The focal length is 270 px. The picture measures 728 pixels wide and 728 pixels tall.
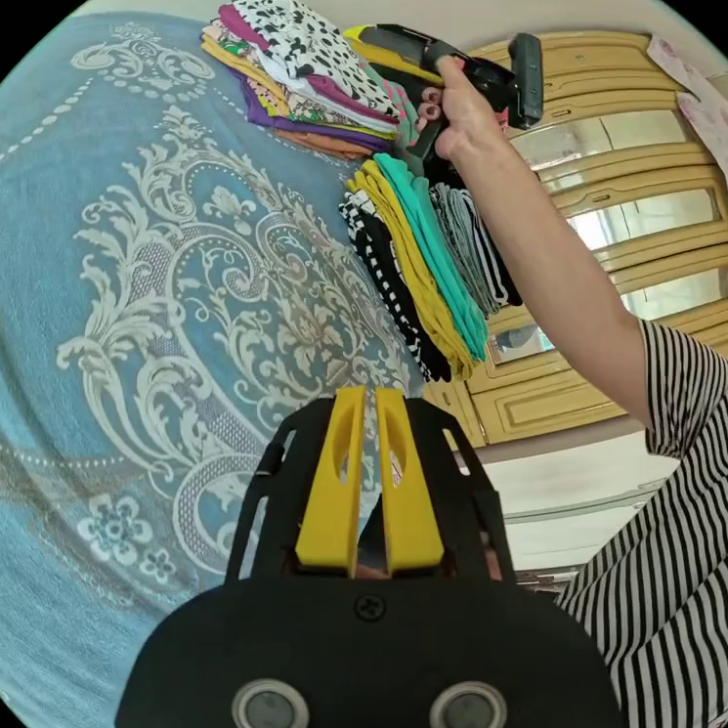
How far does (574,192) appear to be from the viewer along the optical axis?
0.890 m

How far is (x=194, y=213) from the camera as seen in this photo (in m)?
0.241

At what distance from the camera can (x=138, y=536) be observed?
115 mm

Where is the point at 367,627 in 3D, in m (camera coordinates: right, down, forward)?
(0.000, 0.050, 0.037)

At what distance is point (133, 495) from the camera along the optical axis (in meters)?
0.126

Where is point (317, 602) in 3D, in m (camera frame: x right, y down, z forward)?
(-0.010, 0.048, 0.042)

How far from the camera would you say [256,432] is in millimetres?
218

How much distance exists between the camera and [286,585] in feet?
0.148

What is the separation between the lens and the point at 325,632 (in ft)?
0.119

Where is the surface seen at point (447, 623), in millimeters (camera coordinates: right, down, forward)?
(17, 51, 37)

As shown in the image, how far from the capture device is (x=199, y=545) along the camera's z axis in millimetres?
143

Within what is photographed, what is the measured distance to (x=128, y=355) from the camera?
0.516ft
